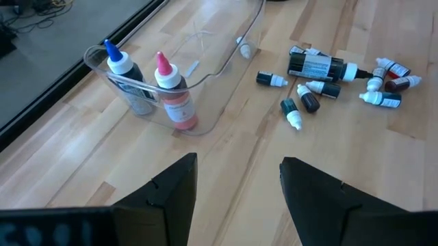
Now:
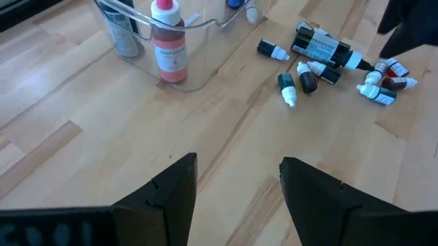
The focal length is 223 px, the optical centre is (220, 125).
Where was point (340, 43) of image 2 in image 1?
[333, 59]
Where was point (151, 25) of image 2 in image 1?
[157, 91]
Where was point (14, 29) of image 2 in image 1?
[50, 111]
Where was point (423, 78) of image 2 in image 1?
[427, 71]
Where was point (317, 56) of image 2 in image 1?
[313, 75]
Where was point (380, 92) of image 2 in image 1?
[383, 97]
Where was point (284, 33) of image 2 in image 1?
[279, 59]
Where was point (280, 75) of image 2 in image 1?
[282, 102]
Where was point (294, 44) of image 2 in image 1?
[289, 68]
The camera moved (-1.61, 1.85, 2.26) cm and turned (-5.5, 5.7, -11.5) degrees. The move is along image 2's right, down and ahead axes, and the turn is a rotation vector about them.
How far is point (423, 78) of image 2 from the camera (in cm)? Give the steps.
Same point in image 1: (427, 71)
Lens distortion: small
With the camera's turn undone = (427, 71) rotated by (5.5, -5.7, 11.5) degrees = (400, 91)
Disparity in x = 400 − 423 = -23 px
Pixels from centre = 400 − 220 = 180 px
Depth = (focal length × move right − pixels from centre × move ahead) / disparity = (223 × (-1.61) − 180 × 2.26) / (-23) = (-359.03 − 406.8) / (-23) = -765.83 / (-23) = 33.3 cm
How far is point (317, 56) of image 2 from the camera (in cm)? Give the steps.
Same point in image 1: (313, 75)
Lens distortion: small
With the camera's turn undone = (313, 75) rotated by (5.5, -5.7, 11.5) degrees = (300, 72)
Disparity in x = 300 − 317 = -17 px
Pixels from centre = 300 − 220 = 80 px
Depth = (focal length × move right − pixels from centre × move ahead) / disparity = (223 × (-1.61) − 80 × 2.26) / (-17) = (-359.03 − 180.8) / (-17) = -539.83 / (-17) = 31.8 cm
